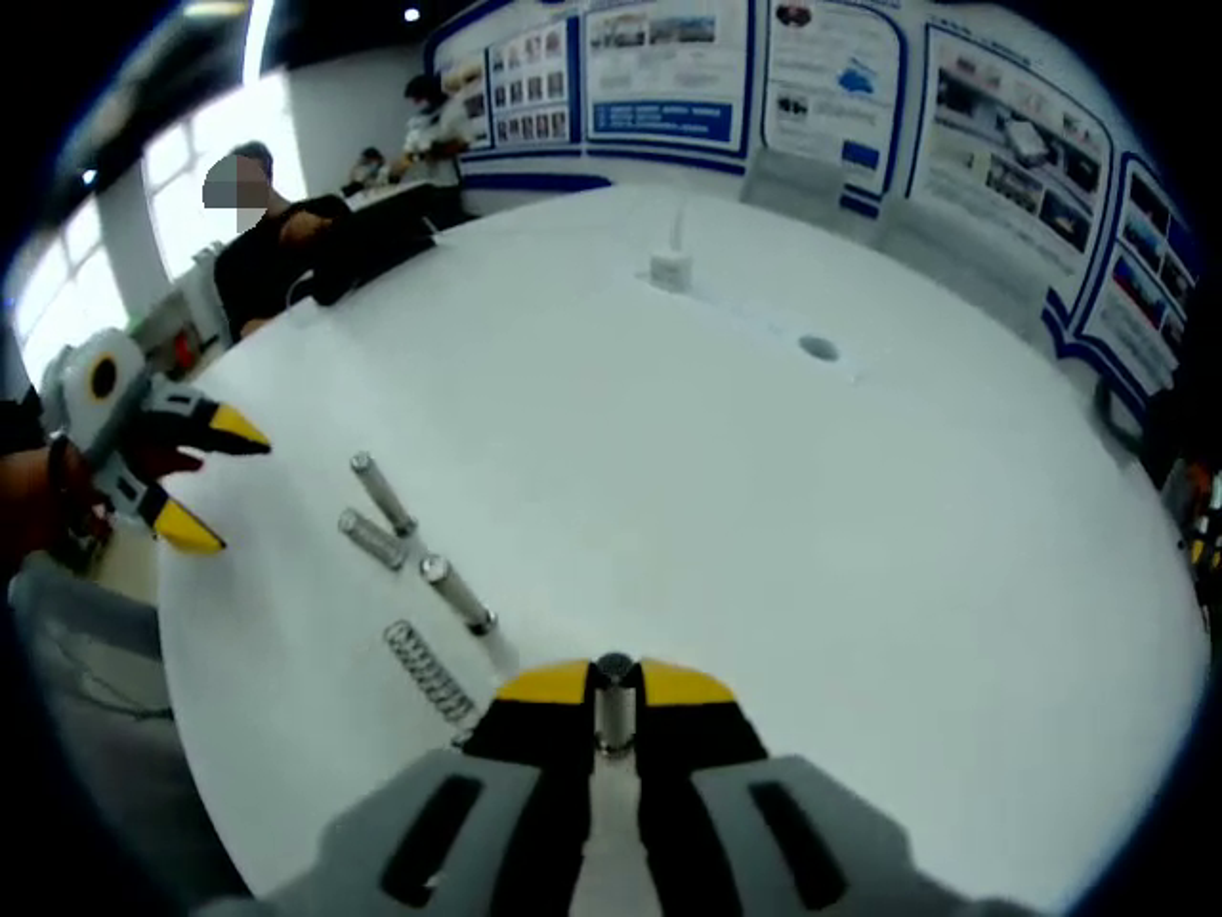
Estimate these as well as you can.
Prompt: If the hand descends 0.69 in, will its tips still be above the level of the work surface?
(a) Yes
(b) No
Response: (a)

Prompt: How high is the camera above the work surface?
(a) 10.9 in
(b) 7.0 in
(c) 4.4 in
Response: (b)

